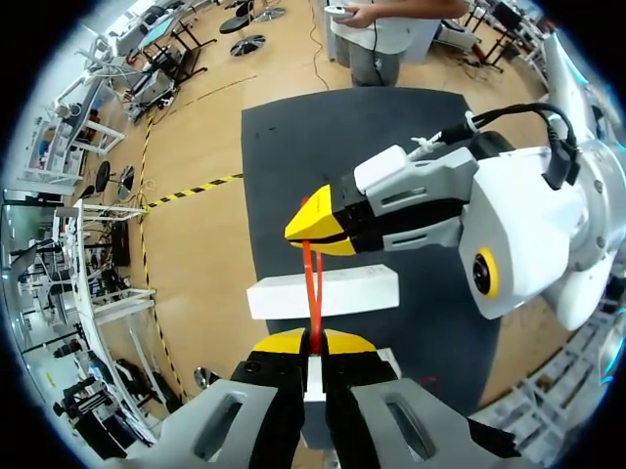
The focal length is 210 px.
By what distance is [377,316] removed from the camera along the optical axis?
1.503 feet

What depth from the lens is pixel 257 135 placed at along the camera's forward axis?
1.537ft

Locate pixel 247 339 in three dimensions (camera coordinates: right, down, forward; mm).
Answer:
(-504, 707, 1317)

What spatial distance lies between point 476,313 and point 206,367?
1.933 m

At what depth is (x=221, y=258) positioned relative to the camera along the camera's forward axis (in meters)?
1.308

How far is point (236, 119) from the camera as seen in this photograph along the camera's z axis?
1263mm

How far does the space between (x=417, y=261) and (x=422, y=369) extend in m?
0.323

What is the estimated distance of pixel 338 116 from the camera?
45.0cm

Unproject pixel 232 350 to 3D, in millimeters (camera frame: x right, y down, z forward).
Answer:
(-657, 836, 1337)

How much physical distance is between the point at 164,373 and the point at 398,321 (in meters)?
2.459

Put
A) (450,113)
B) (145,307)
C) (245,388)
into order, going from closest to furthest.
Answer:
(245,388) → (450,113) → (145,307)

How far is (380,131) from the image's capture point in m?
0.443

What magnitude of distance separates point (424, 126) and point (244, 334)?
154.5 centimetres

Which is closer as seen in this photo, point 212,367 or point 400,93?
point 400,93

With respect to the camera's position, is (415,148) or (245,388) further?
(415,148)

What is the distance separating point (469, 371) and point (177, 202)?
195.9 centimetres

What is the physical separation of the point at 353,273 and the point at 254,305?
0.202 meters

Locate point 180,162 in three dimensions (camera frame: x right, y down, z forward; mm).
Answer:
(-1112, -640, 1320)

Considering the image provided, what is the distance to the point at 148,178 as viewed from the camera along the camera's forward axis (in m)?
1.361

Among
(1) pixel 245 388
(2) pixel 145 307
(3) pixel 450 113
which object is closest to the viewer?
(1) pixel 245 388

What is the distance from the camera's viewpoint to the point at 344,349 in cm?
9.3

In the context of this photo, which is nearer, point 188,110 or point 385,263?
point 385,263

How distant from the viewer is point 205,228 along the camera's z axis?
1311 mm
